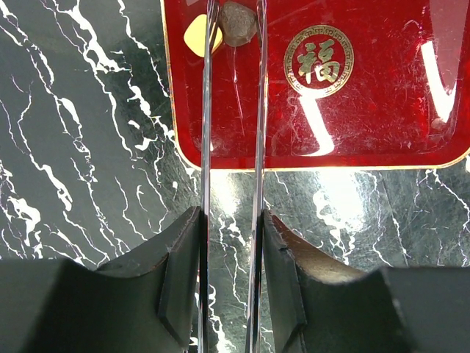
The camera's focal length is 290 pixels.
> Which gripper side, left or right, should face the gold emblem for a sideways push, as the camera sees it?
right
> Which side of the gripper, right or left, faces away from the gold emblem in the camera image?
left
